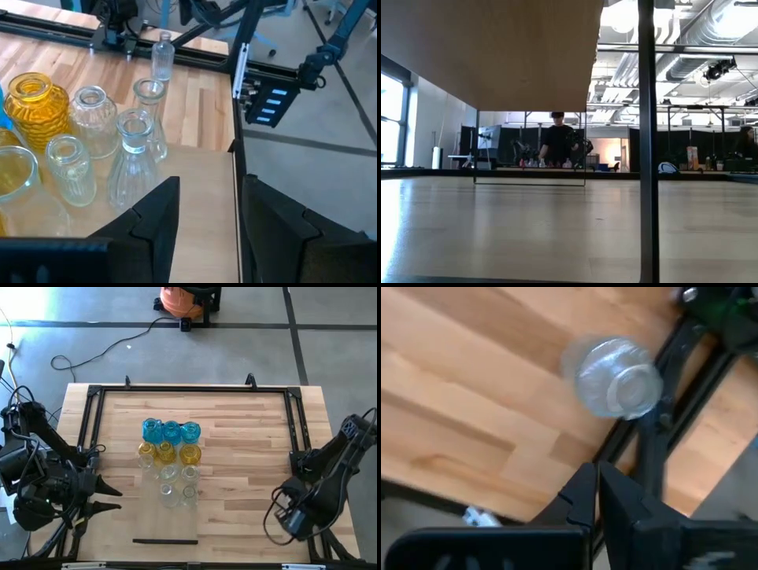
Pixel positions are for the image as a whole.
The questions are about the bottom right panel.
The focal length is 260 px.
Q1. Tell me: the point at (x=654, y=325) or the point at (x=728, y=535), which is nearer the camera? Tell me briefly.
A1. the point at (x=728, y=535)

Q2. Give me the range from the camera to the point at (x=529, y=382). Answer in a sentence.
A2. It's roughly 26.1 cm from the lens.

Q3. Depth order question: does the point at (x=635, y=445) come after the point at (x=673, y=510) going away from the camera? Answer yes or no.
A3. yes

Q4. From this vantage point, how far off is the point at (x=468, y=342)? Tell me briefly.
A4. Estimated at 23.8 cm.

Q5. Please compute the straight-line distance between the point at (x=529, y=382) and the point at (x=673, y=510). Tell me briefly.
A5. Roughly 21.8 cm.

